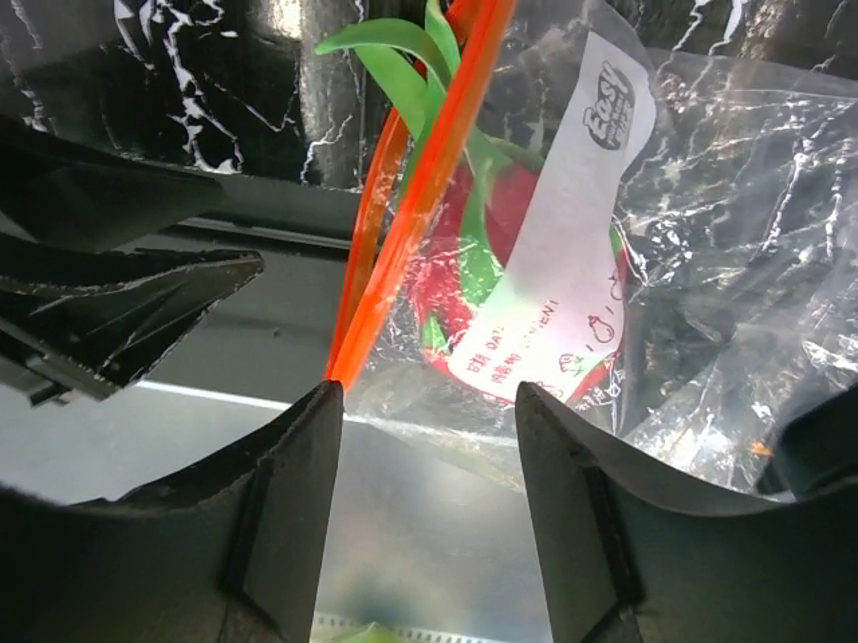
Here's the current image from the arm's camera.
how far ahead of the gripper tips is the white label at (x=570, y=241) along its axis
A rough figure will do. Don't use digits.
five centimetres
If I wanted my jaws lined up with the white label at (x=570, y=241), how far would I slide sideways? A rough figure will do. Don't use digits.
right five centimetres
